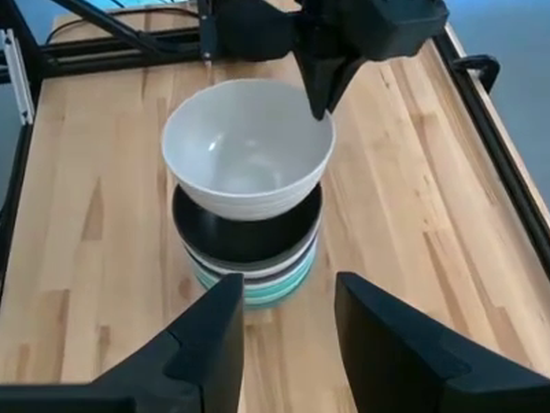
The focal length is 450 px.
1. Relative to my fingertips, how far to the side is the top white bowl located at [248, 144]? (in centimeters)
left: 1.5 centimeters
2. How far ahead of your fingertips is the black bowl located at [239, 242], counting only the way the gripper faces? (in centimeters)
about 29.3 centimeters
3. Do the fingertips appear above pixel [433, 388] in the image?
yes
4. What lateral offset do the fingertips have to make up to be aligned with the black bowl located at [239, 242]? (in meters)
left: 0.023 meters
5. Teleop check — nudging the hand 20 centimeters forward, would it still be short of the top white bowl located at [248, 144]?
yes
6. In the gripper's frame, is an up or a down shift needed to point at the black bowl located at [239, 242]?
down
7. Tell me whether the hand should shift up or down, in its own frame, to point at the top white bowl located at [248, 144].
down
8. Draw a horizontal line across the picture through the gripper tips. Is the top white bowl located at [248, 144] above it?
yes
